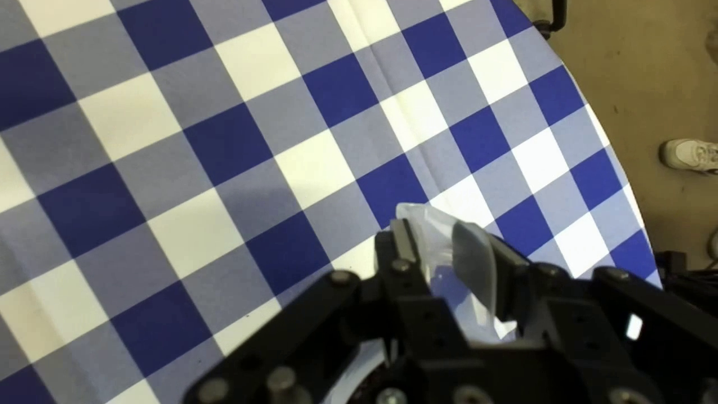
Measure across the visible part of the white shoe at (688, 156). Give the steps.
Physical size ≈ 11.6 cm
Opposite edges: (687, 170), (691, 139)
Size in pixels = √((691 − 687)² + (170 − 139)²) = 31 px
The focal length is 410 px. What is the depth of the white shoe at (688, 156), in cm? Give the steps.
Distance = focal length × physical size ÷ size in pixels = 410 × 11.6 ÷ 31 = 153.4 cm
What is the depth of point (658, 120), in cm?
152.7
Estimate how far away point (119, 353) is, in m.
0.24
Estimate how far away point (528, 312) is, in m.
0.10
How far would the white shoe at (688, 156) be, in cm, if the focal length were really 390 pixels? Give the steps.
Distance = focal length × physical size ÷ size in pixels = 390 × 11.6 ÷ 31 = 145.9 cm
